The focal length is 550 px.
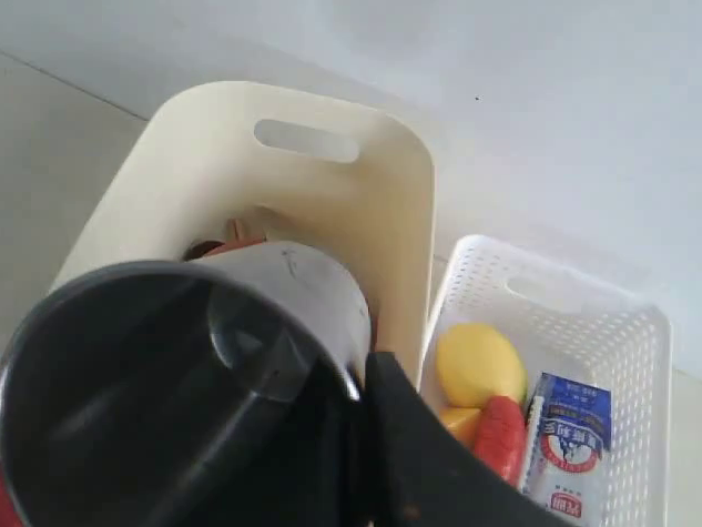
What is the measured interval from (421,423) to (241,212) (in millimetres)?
383

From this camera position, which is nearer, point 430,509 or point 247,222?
point 430,509

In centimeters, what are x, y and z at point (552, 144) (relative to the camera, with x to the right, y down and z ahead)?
(12.7, -7.5, 34.3)

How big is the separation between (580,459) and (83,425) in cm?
29.9

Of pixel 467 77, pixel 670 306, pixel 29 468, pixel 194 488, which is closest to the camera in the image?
pixel 29 468

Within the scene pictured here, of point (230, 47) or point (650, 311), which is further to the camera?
point (230, 47)

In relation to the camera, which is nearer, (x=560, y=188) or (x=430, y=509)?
(x=430, y=509)

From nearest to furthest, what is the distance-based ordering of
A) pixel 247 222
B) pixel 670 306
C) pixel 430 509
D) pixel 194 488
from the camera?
1. pixel 430 509
2. pixel 194 488
3. pixel 670 306
4. pixel 247 222

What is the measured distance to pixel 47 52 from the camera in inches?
20.91

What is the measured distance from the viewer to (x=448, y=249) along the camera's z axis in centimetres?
46.6

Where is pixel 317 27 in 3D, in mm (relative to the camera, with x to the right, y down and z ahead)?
(-22, -160, 364)

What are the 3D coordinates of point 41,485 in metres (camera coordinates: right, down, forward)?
(-0.061, 0.044, 0.111)

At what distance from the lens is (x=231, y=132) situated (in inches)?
15.36

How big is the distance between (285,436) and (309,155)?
35.3 centimetres

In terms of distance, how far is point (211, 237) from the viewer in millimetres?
432

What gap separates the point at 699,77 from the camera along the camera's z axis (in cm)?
27.4

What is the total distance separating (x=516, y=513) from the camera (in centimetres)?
6.4

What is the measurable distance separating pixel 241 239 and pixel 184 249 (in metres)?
0.058

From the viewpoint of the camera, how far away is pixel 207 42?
42.4 cm

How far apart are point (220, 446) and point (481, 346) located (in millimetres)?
257

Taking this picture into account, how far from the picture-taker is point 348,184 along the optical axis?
1.417 ft

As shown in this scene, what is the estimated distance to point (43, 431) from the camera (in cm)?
11.5

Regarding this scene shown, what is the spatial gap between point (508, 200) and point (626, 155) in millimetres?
86
